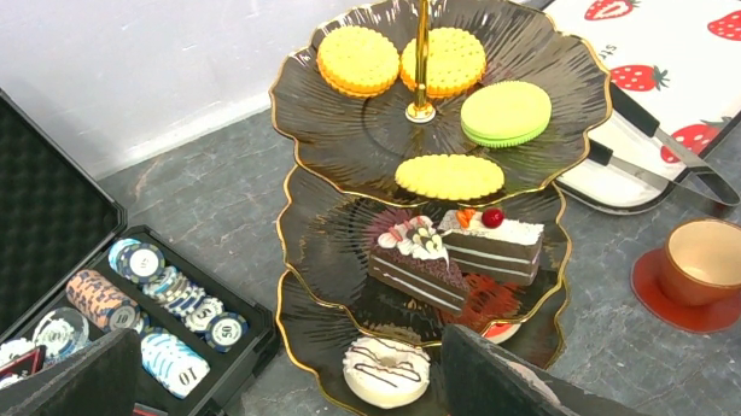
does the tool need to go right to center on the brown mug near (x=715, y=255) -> Yes.
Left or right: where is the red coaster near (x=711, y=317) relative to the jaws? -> Right!
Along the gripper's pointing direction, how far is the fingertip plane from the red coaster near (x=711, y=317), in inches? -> 6.3 inches ahead.
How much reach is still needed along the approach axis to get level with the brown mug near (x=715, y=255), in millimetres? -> Still 181 millimetres.
